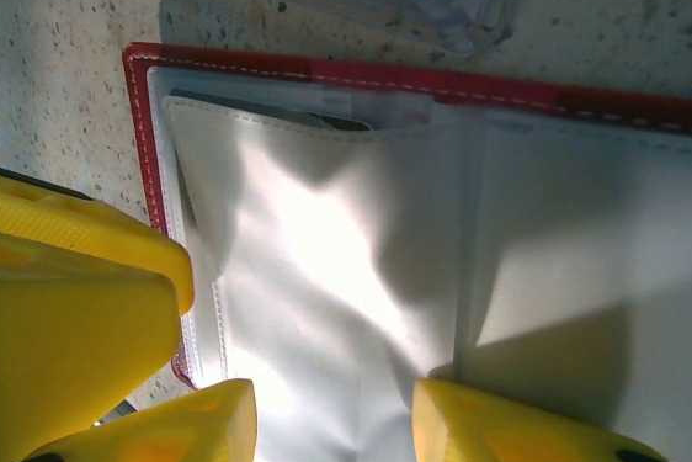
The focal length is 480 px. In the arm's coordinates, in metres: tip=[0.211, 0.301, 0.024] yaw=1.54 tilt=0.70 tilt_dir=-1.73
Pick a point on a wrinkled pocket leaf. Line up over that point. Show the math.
Wrinkled pocket leaf: at (339, 295)
Where the gripper would land: (360, 382)
Offset right in the picture ≈ -0.005 m
Offset up in the picture ≈ 0.019 m
Picture right, in the arm's axes = (cos(yaw), sin(yaw)) = (cos(1.54), sin(1.54)) = (0.031, 1.000)
Picture up, in the arm's axes = (-sin(yaw), cos(yaw)) = (-1.000, 0.031)
Move = offset right × picture right + offset up × picture up = -0.005 × (0.031, 1.000) + 0.019 × (-1.000, 0.031) = (-0.019, -0.004) m
New position = tip + move = (0.211, 0.301) + (-0.019, -0.004) = (0.192, 0.297) m
Length of the move = √((-0.019)² + (-0.004)²) = 0.019 m
Lined up before moving (within 0.02 m)? 0.019 < 0.02, so yes
